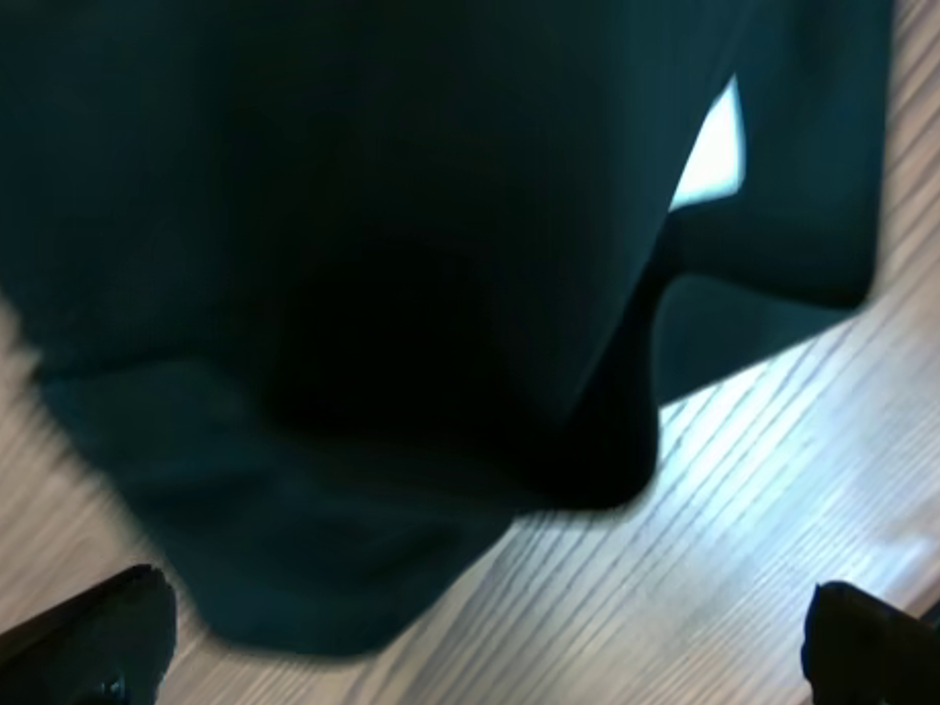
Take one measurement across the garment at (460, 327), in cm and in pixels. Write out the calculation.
Real size ≈ 26.7 cm
Opposite edges: (21, 327), (824, 327)
Size in the image = 824 - 21 = 803 px
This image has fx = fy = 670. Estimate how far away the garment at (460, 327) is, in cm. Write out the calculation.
Distance = focal length * real size / size in the image = 670 * 26.7 / 803 = 22.3 cm
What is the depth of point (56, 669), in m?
0.071
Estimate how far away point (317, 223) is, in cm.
19.7
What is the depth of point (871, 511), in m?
0.279
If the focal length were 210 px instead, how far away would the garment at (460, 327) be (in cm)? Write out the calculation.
Distance = focal length * real size / size in the image = 210 * 26.7 / 803 = 7.0 cm
